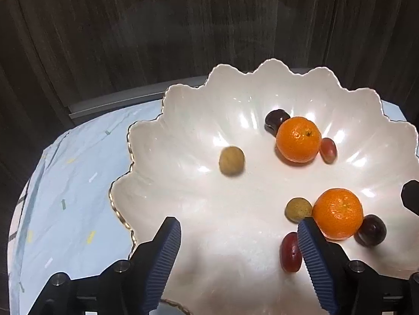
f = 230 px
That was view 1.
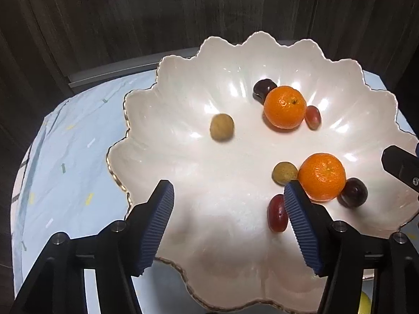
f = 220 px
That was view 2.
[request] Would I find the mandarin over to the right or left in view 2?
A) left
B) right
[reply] B) right
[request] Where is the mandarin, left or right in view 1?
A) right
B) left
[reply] A) right
